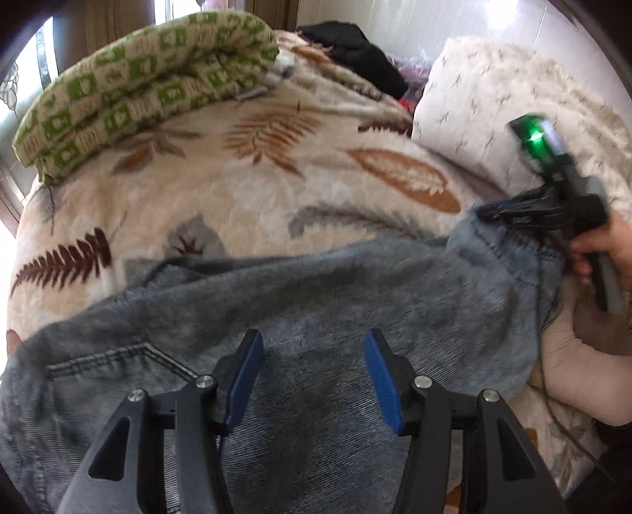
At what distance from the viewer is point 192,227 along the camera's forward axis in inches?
7.63

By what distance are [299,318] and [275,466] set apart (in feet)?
0.32

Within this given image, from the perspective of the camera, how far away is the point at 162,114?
0.26 metres

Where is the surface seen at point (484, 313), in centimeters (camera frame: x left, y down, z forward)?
(-14.5, 3.6, 16.6)

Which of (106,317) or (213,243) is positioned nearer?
(106,317)

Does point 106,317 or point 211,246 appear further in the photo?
point 211,246

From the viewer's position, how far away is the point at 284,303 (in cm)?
15.7

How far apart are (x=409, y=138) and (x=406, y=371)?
380 mm

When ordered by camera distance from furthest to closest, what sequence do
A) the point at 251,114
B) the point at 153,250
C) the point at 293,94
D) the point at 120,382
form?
the point at 293,94 → the point at 251,114 → the point at 153,250 → the point at 120,382

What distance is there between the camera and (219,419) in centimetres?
6.2

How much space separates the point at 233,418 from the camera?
66mm

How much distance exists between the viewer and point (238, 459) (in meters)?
0.10

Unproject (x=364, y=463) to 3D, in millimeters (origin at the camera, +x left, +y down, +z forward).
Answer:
(-31, 113, 107)

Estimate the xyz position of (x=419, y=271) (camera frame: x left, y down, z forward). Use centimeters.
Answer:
(-8.5, 0.0, 18.0)

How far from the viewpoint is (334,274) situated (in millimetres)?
168

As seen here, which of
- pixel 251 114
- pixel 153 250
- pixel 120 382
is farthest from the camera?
pixel 251 114

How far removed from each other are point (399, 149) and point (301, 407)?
13.50 inches

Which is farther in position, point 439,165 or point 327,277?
point 439,165

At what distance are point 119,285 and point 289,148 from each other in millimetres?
233

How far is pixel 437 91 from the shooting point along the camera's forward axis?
0.25m

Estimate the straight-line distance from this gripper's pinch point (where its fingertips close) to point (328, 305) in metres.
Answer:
0.04

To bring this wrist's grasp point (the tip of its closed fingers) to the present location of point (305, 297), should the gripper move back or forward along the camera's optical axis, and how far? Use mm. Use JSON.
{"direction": "forward", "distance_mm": 31}

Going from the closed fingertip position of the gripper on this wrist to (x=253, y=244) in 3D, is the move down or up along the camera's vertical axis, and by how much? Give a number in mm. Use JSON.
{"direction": "up", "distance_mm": 57}

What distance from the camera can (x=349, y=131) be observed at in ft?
1.01

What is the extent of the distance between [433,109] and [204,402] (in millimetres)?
401

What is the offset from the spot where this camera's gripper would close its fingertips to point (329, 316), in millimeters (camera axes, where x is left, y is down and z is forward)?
(-12, -5, 29)

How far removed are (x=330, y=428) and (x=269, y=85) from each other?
1.665 ft
